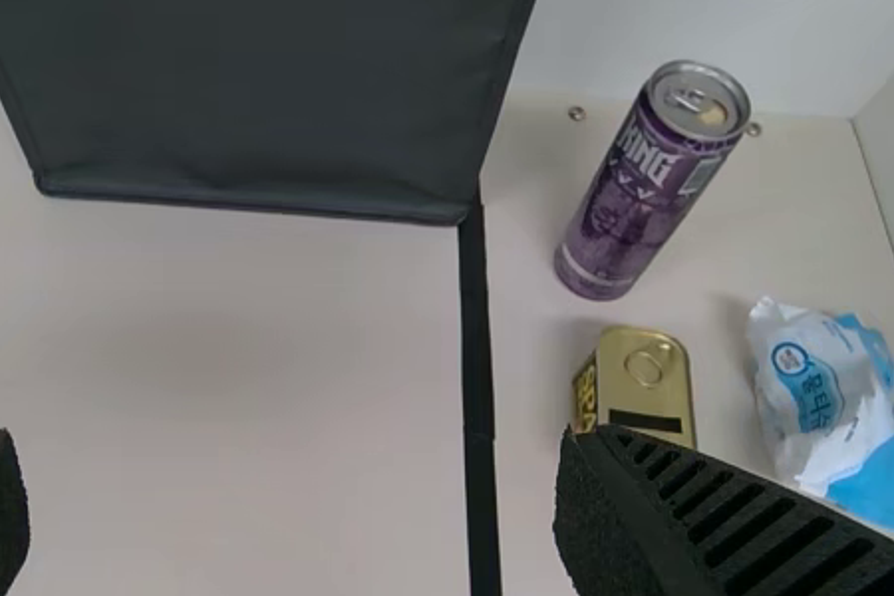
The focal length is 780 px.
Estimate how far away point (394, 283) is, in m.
0.517
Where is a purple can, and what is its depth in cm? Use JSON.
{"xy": [688, 122], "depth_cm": 39.2}
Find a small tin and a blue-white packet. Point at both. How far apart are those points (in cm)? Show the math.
Small tin: at (634, 382), depth ≈ 44.7 cm
Blue-white packet: at (843, 442), depth ≈ 42.2 cm
Offset across the image ≈ 11.1 cm
Depth offset = 44.7 − 42.2 = 2.5 cm
Distance = √(offset across the image² + depth offset²) = √(11.1² + 2.5²) = 11.4 cm
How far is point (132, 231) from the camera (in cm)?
51.9
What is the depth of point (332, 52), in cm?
42.2
